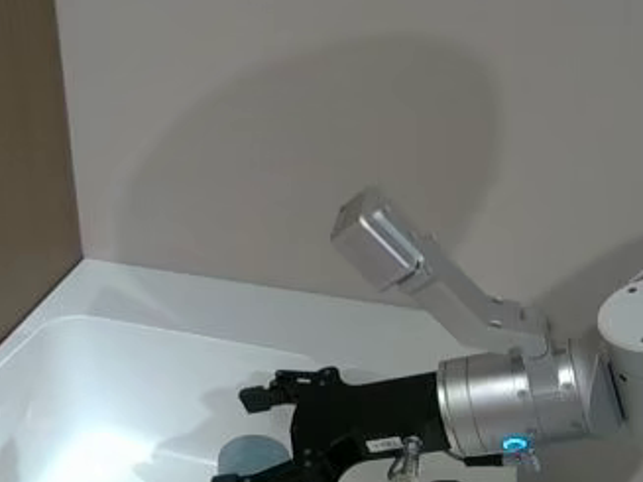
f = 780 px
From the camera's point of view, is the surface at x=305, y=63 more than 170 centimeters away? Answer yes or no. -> no
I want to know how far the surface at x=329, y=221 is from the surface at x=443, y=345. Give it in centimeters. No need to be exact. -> 17 centimeters
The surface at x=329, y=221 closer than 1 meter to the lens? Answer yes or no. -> yes
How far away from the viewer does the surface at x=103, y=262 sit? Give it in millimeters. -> 908 millimeters
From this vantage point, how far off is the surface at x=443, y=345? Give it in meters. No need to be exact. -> 0.80 meters
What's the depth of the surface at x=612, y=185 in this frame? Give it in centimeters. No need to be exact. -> 75 centimeters
